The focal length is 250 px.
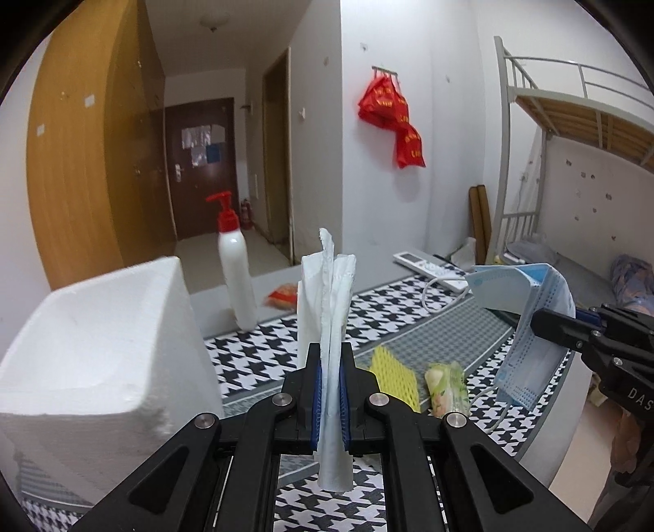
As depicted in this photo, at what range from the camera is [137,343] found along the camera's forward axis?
0.097 metres

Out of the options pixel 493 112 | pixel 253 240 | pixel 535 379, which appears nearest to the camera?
pixel 535 379

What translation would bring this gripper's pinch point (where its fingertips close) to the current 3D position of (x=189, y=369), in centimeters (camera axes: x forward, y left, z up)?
(2.2, 10.0, -2.6)

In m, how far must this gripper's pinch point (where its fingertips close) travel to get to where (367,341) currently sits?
0.219

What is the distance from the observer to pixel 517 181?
1.627 m

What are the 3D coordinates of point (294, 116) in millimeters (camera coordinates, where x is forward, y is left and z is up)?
(1615, 264, 1299)

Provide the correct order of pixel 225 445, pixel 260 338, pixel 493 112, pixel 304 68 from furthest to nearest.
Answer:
pixel 493 112, pixel 304 68, pixel 260 338, pixel 225 445

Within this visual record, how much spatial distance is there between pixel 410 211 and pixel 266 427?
1.770 meters

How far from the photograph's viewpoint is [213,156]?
299.2 centimetres

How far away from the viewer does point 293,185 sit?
6.368ft

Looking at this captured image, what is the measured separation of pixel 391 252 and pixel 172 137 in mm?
3617

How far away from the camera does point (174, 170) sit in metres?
2.794

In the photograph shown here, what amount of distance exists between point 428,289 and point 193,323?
407 millimetres

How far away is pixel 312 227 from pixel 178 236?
2.543m

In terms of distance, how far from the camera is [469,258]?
1.963 metres

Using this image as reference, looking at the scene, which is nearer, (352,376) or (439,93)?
(352,376)

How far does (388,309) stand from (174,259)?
323mm

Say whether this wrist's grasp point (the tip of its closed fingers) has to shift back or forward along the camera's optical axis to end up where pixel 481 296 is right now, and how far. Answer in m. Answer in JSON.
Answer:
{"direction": "forward", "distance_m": 0.053}

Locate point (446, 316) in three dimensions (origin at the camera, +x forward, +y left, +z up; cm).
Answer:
(38.1, -19.4, -5.2)

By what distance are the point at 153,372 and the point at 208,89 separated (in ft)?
13.241

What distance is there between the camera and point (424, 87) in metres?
1.250

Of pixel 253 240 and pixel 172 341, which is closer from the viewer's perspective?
pixel 172 341

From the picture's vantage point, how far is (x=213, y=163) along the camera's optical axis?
3.042 meters

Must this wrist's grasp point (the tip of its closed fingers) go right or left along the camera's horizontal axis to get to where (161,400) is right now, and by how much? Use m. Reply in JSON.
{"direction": "left", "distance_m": 0.075}

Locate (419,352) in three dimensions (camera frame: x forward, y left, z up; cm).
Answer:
(31.3, -12.1, -9.1)

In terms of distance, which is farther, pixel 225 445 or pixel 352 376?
pixel 352 376

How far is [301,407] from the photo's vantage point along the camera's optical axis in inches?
3.03
